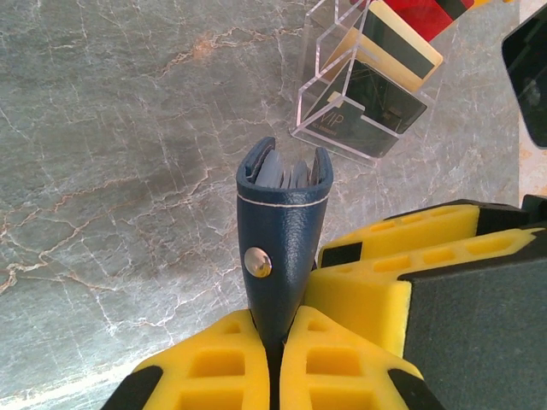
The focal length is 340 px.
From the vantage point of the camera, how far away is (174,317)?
0.631ft

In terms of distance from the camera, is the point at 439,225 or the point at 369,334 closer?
the point at 369,334

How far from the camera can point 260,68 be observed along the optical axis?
0.225 meters

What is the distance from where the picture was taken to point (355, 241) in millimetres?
133

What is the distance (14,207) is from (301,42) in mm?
209

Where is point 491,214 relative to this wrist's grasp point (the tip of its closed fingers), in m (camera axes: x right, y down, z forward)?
(0.079, -0.031, 0.026)

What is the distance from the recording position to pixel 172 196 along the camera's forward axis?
19.0 centimetres

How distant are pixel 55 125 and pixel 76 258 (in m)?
0.063

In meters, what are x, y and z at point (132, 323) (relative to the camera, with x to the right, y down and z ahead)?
(-0.073, 0.063, 0.178)

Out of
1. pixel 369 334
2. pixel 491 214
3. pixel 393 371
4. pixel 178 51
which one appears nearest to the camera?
pixel 393 371

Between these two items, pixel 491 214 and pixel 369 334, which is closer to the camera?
pixel 369 334

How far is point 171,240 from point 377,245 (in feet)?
0.375

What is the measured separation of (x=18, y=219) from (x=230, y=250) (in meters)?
0.112

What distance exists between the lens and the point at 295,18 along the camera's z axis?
24.4 cm

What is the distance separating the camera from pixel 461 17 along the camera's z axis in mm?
407

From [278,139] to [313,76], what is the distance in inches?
2.36

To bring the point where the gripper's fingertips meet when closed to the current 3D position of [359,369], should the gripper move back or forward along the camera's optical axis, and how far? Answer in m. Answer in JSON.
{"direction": "back", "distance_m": 0.029}

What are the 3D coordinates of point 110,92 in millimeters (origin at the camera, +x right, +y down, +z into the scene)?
(-81, -58, 170)

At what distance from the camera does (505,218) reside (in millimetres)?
119

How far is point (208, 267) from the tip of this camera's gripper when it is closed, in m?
0.118

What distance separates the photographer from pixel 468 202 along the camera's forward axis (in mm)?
133

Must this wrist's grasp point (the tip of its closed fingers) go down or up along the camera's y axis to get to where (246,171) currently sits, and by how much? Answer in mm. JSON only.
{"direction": "up", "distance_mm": 43}

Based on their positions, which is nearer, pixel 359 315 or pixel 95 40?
pixel 359 315

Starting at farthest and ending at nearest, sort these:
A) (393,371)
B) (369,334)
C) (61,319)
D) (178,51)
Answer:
(178,51)
(61,319)
(369,334)
(393,371)

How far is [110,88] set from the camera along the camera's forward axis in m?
0.170

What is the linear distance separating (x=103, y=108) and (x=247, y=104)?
0.088 meters

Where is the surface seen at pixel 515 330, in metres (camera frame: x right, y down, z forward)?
(0.054, 0.027, 0.073)
